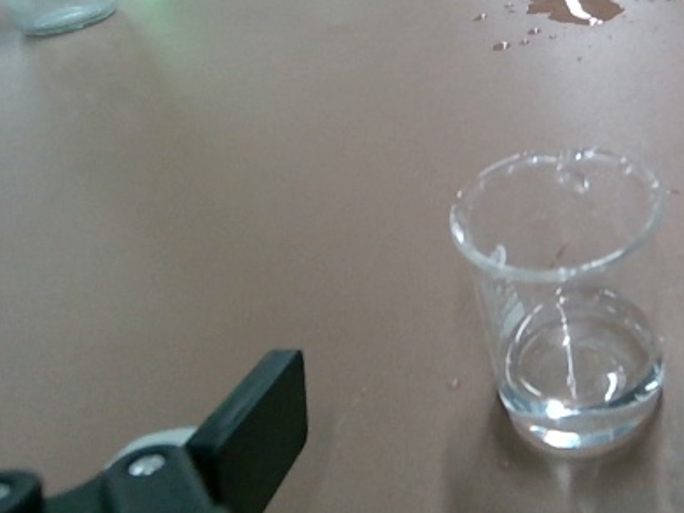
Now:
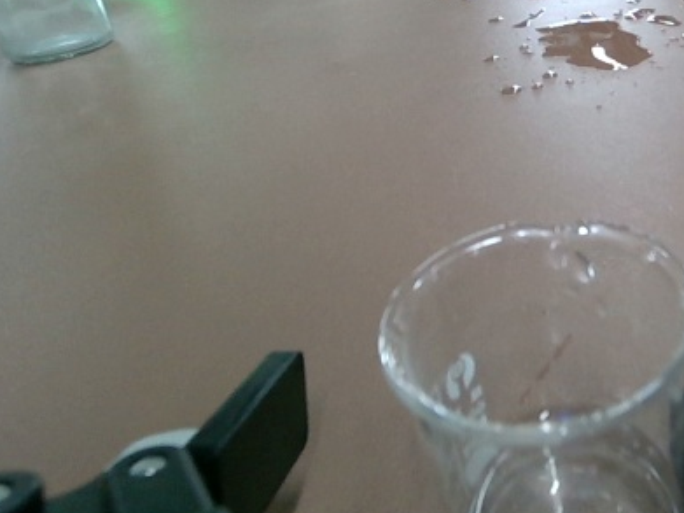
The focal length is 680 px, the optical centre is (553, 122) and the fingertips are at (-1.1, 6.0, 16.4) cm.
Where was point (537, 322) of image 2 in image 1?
[549, 225]
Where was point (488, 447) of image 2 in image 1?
[518, 310]
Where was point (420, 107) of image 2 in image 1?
[422, 64]
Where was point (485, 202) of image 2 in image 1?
[490, 144]
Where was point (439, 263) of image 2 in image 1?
[483, 180]
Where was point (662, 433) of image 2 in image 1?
[640, 301]
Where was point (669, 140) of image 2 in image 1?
[640, 85]
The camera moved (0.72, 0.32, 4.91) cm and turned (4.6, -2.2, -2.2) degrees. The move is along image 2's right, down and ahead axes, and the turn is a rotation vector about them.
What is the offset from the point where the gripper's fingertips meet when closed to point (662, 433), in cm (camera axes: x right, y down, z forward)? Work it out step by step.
Match in image 1: (640, 301)
Lens distortion: small
Without the rotation = (640, 301) rotated by (-4.6, 2.2, 2.2) degrees = (661, 366)
Shift in y = 366 − 433 = -67 px
Pixels from centre = 366 − 122 = 244 px
Depth = (focal length × move down − pixels from centre × move ahead) ÷ shift = (680 × 0.32 − 244 × 4.91) ÷ (-67) = (217.6 − 1198.04) ÷ (-67) = -980.44 ÷ (-67) = 14.6 cm
Right of the camera = (x − centre x) × depth ÷ focal length = (662 − 553) × 14.6 ÷ 680 = 2.3 cm
Down from the camera = (y − centre y) × depth ÷ focal length = (433 − 122) × 14.6 ÷ 680 = 6.7 cm
From the fingertips = (right, down, depth) − fingertips = (2.3, 6.7, 14.6) − (-1.1, 6.0, 16.4) = (3.4, 0.7, -1.8) cm
Between the fingers? maybe
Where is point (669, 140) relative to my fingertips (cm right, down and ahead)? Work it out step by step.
Match in image 1: (640, 85)
Lens distortion: small
Without the rotation = (640, 85) rotated by (-4.6, 2.2, 2.2) degrees = (667, 143)
Shift in y = 143 − 140 = 3 px, too small to triangulate
Depth by eye ≈ 27.8 cm
Right of the camera = (x − centre x) × depth ÷ focal length = (669 − 553) × 27.8 ÷ 680 = 4.7 cm
Down from the camera = (y − centre y) × depth ÷ focal length = (140 − 122) × 27.8 ÷ 680 = 0.7 cm
From the fingertips = (right, down, depth) − fingertips = (4.7, 0.7, 27.8) − (-1.1, 6.0, 16.4) = (5.8, -5.3, 11.4) cm
Between the fingers? no
